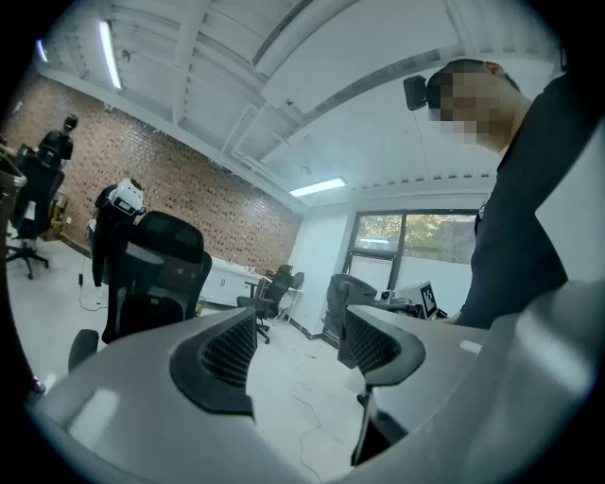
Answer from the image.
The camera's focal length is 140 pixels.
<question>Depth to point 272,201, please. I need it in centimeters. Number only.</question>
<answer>317.2</answer>
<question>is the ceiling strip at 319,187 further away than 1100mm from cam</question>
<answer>yep</answer>
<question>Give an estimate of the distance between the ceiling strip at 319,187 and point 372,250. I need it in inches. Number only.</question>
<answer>57.5</answer>
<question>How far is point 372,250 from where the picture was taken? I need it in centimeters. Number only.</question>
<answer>241.8</answer>
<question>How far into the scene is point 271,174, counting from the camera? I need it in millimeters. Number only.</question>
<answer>2545</answer>
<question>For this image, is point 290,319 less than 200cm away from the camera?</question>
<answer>nope</answer>
